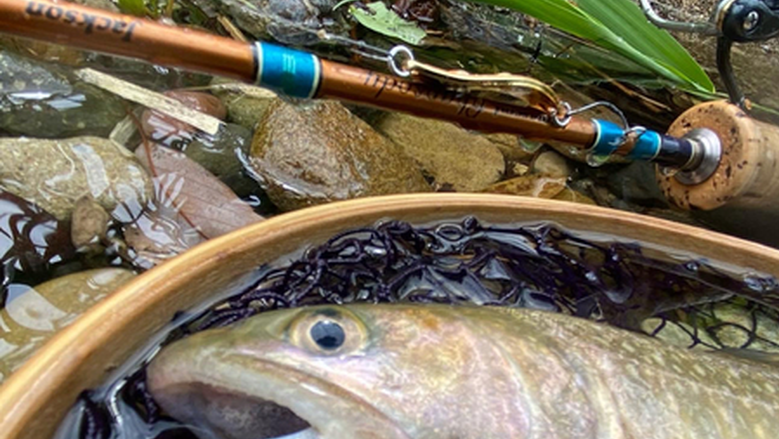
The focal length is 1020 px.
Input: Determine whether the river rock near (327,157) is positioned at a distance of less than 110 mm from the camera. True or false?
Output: False.
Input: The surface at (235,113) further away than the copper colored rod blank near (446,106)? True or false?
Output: True.
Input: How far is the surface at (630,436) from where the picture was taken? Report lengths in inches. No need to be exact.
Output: Roughly 7 in.
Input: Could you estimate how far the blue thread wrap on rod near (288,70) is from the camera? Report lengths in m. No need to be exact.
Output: Roughly 0.20 m.
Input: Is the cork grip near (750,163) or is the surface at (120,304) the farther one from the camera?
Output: The cork grip near (750,163).
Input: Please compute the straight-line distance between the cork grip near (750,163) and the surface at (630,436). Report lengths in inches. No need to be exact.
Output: Roughly 4 in.
